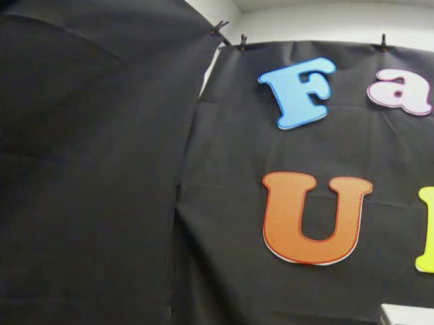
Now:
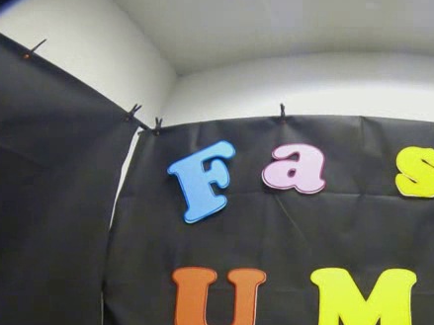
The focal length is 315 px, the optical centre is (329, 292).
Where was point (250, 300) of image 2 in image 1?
[354, 211]
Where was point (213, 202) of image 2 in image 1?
[312, 111]
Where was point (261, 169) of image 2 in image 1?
[365, 87]
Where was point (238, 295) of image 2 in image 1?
[341, 204]
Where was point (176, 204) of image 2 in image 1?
[267, 112]
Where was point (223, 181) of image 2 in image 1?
[324, 93]
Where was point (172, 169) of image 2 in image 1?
[263, 78]
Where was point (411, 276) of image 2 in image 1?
out of view
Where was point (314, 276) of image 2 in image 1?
[423, 193]
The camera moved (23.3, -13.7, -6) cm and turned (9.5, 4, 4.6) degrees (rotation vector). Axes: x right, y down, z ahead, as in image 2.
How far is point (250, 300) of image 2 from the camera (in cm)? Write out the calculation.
Match in image 1: (354, 211)
Lens distortion: too large to triangulate
Estimated depth ≈ 93.3 cm
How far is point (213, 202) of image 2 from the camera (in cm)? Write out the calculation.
Match in image 1: (312, 111)
Lens distortion: too large to triangulate
Estimated depth ≈ 96.4 cm
